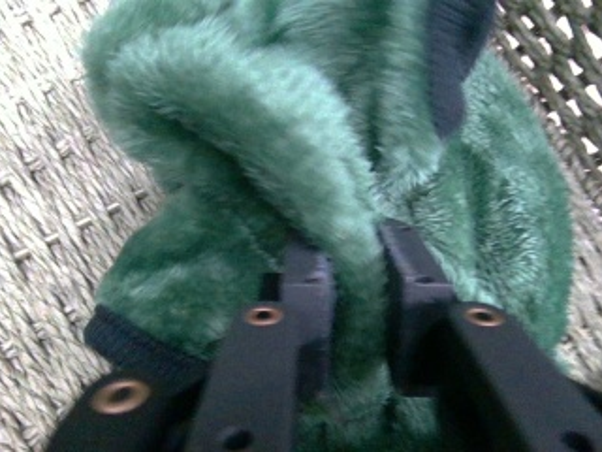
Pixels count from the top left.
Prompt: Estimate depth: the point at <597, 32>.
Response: ~12.8 cm.

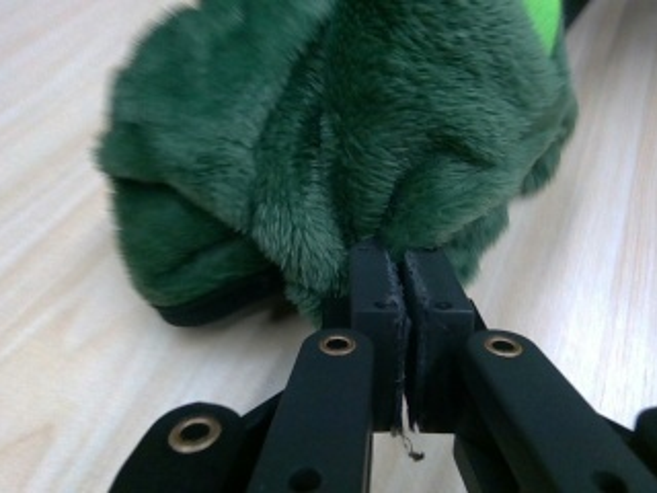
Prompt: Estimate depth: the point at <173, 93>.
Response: ~11.7 cm.

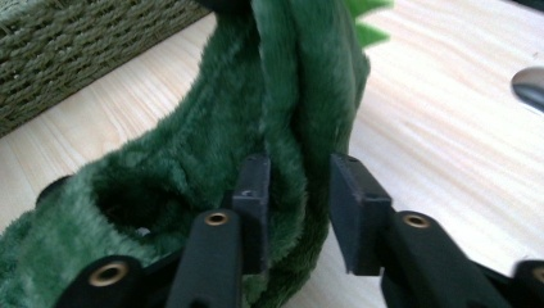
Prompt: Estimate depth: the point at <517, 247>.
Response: ~16.0 cm.

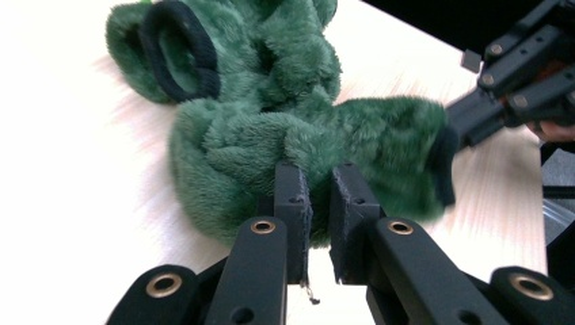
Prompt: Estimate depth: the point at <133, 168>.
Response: ~17.1 cm.

